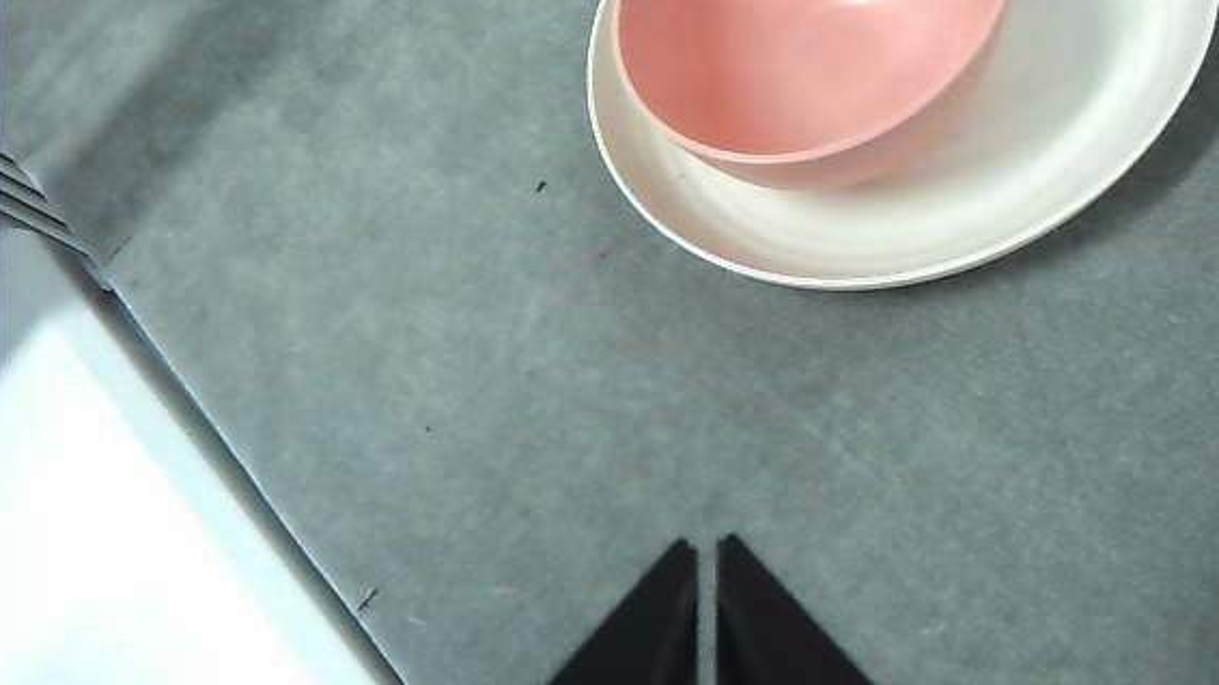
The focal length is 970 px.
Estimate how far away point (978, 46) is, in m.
0.259
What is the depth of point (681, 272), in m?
0.332
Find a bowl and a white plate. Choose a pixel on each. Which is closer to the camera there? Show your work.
Bowl: at (810, 1), depth ≈ 34.1 cm
White plate: at (1108, 26), depth ≈ 30.5 cm
Comparison: 30.5 < 34.1
Closer: white plate
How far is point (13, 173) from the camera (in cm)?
47.7
